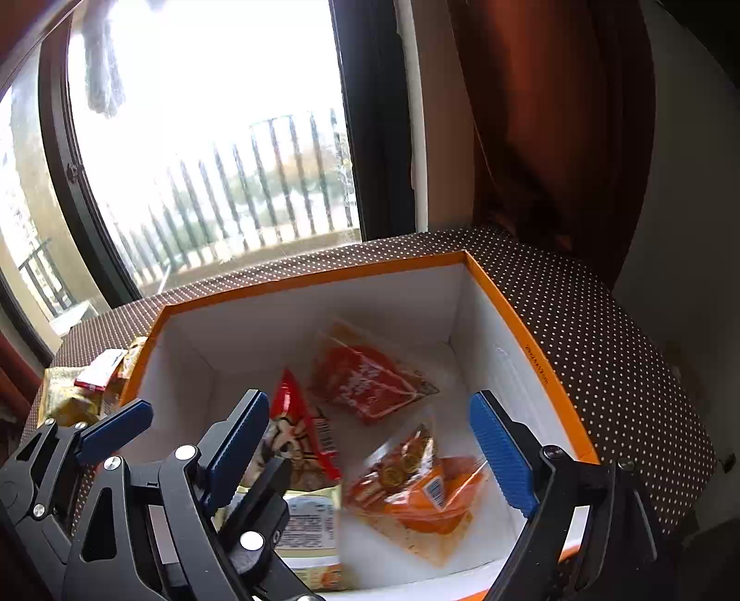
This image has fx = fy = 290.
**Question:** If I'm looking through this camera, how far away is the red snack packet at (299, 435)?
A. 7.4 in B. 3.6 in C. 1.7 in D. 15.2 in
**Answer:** A.

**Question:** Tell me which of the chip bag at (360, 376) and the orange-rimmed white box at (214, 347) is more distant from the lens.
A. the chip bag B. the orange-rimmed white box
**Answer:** B.

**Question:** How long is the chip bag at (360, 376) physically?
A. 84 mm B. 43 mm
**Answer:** A.

